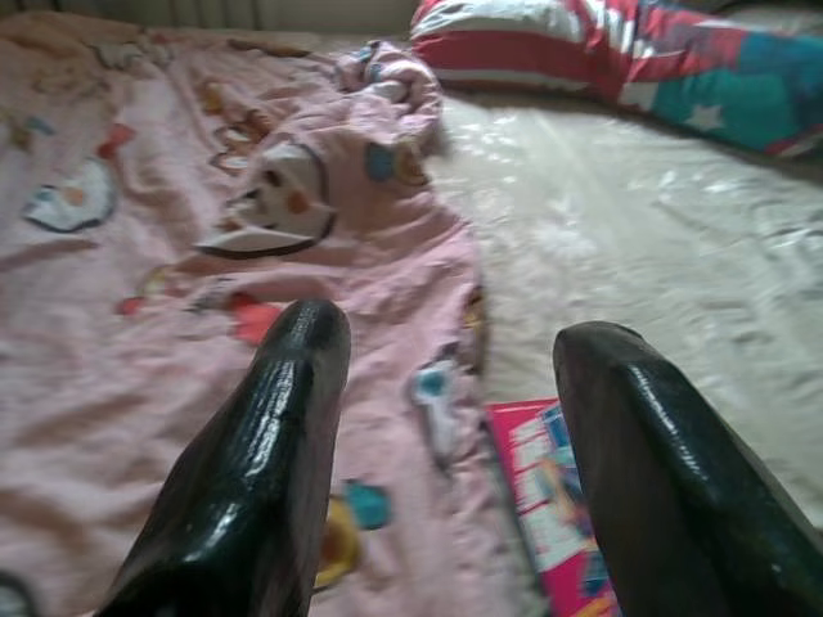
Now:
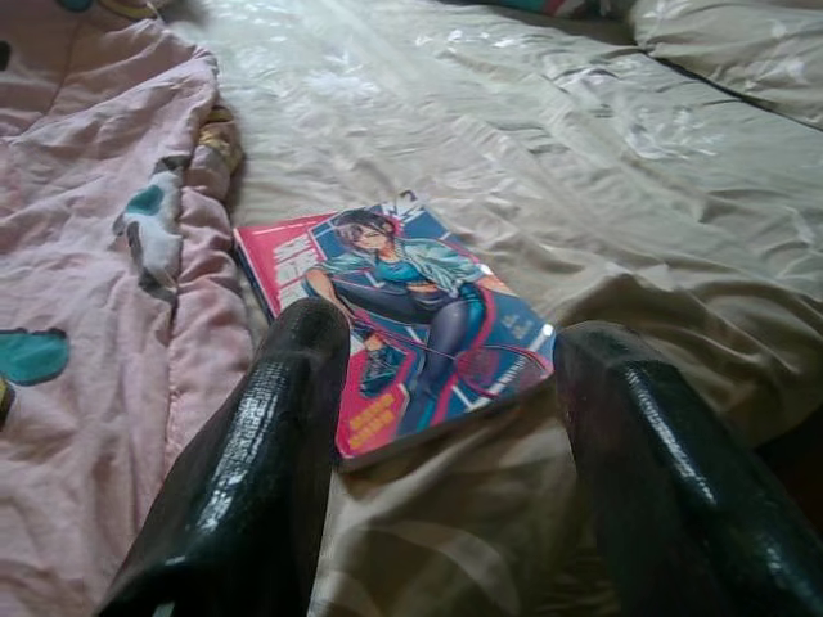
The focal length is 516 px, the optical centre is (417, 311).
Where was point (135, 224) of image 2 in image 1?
[428, 406]
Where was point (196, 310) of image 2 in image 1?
[468, 492]
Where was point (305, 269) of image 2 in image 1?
[537, 456]
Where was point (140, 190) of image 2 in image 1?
[427, 370]
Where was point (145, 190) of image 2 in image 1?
[433, 374]
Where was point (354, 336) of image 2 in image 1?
[576, 535]
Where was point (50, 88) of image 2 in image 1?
[355, 245]
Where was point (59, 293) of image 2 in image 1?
[377, 454]
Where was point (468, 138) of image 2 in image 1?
[676, 314]
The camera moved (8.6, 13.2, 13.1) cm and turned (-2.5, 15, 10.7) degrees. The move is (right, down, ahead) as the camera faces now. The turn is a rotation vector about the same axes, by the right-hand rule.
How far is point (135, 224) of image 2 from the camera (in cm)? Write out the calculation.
Match in image 1: (428, 406)
Lens distortion: small
With the camera's turn undone = (428, 406) rotated by (2.5, -15, -10.7) degrees = (308, 394)
Disparity in x = 308 − 135 = 173 px
Pixels from centre = 308 − 417 = -109 px
Depth = (focal length × move right − pixels from centre × move ahead) / disparity = (516 × 8.6 − (-109) × 13.1) / 173 = (4437.6 − (-1427.9)) / 173 = 5865.5 / 173 = 33.9 cm
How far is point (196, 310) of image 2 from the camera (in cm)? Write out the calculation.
Match in image 1: (468, 492)
Lens distortion: small
With the camera's turn undone = (468, 492) rotated by (2.5, -15, -10.7) degrees = (363, 467)
Disparity in x = 363 − 196 = 167 px
Pixels from centre = 363 − 417 = -54 px
Depth = (focal length × move right − pixels from centre × move ahead) / disparity = (516 × 8.6 − (-54) × 13.1) / 167 = (4437.6 − (-707.4)) / 167 = 5145 / 167 = 30.8 cm
